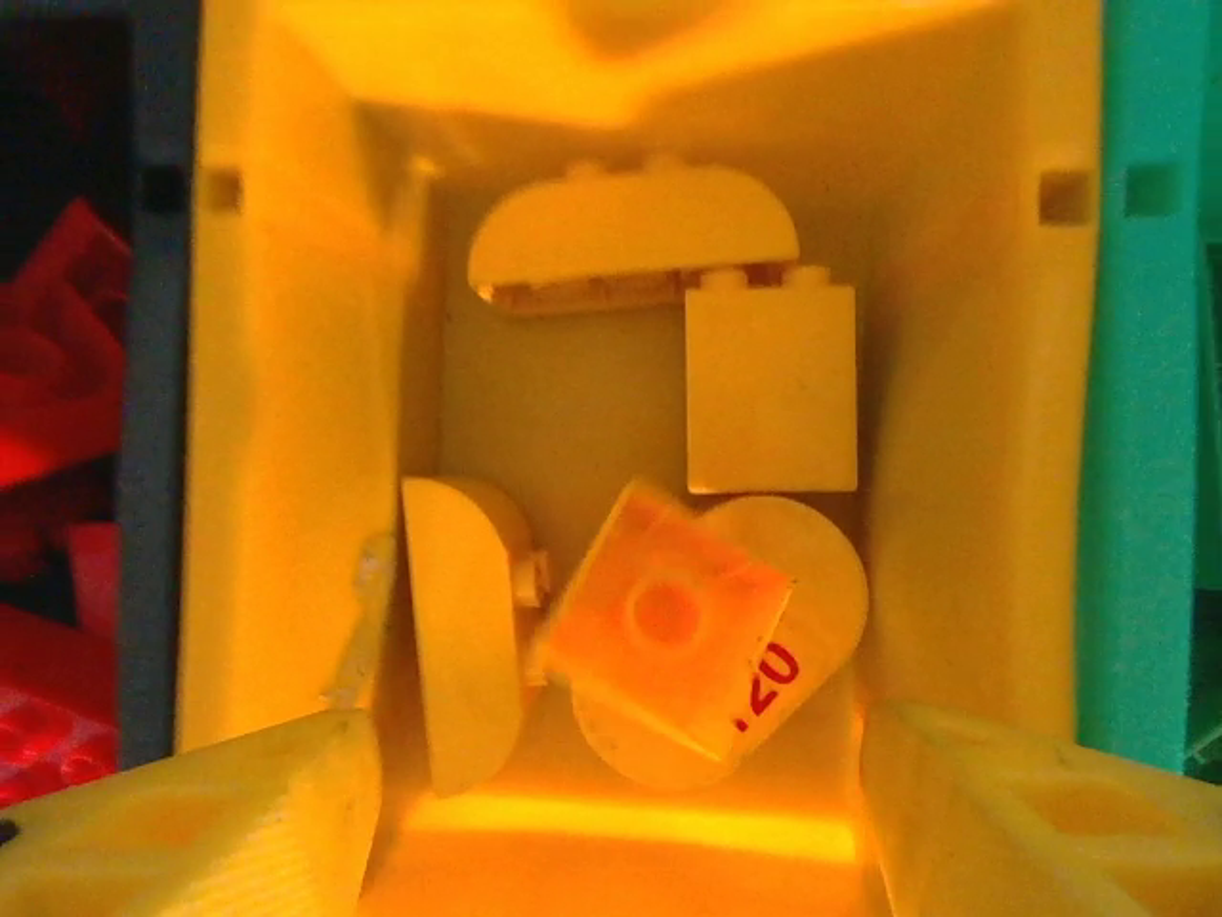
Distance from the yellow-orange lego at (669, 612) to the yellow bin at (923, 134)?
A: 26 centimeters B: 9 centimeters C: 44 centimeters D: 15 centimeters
B
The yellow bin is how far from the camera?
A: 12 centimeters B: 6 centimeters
A
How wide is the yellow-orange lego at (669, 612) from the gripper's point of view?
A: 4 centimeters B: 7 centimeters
A
